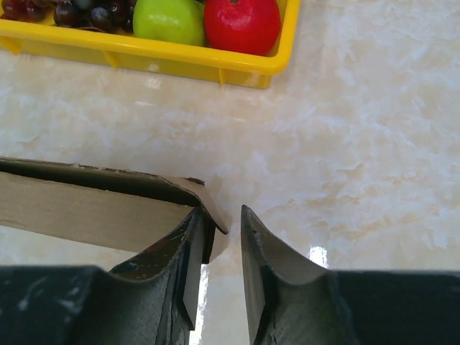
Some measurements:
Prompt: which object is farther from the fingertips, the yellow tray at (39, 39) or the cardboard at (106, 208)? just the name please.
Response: The yellow tray

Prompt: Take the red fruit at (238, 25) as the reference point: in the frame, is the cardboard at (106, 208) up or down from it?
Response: Down

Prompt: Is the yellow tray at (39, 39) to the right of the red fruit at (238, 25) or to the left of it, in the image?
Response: Left

